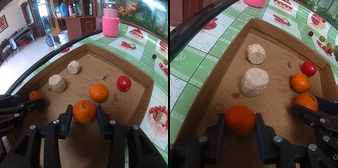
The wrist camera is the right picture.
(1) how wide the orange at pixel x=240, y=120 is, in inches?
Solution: about 1.1 in
